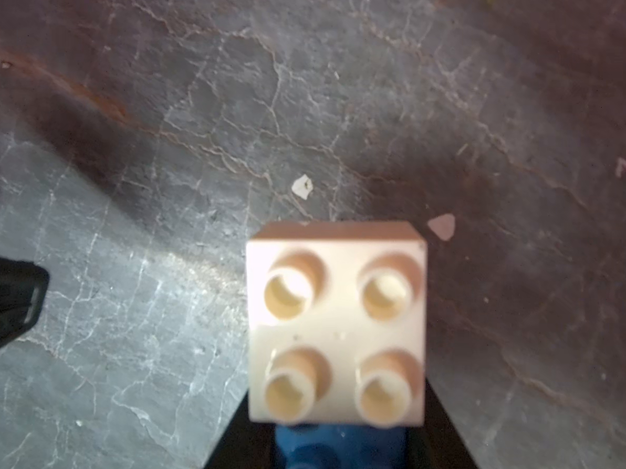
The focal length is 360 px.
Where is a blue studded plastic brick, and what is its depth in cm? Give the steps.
Position in the image: (342, 462)
Edge pixels: (279, 464), (403, 467)
Apparent size = √((403 - 279)² + (467 - 464)²) = 124 px
Actual size ≈ 2.4 cm
Depth = focal length · actual size / apparent size = 360 · 2.4 / 124 = 7.0 cm
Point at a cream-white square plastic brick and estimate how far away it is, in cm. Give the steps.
Position in the image: (335, 279)
Edge pixels: (249, 324), (425, 324)
Apparent size = 425 - 249 = 176 px
Actual size ≈ 3.1 cm
Depth = focal length · actual size / apparent size = 360 · 3.1 / 176 = 6.3 cm
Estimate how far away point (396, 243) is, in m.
0.062
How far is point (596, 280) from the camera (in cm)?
11.8
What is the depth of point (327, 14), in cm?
11.4
